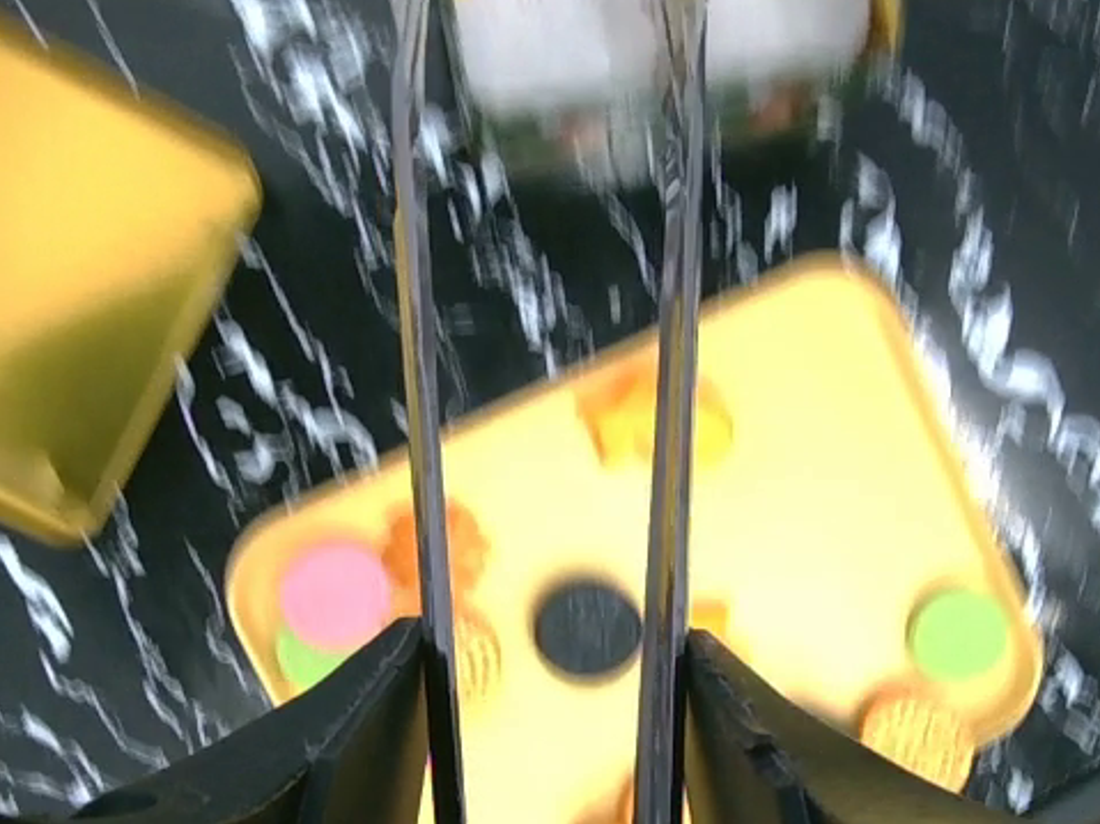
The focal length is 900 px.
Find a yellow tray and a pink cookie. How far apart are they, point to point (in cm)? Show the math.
Yellow tray: at (37, 223), depth ~ 36.0 cm
Pink cookie: at (331, 586), depth ~ 36.4 cm
Gap across the image ~ 19.0 cm
Depth gap = 36.4 - 36.0 = 0.4 cm
Distance = sqrt(gap across the image**2 + depth gap**2) = sqrt(19.0**2 + 0.4**2) = 19.0 cm
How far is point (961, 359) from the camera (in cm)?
40.0
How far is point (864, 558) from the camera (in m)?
0.40
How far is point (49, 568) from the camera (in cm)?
36.9
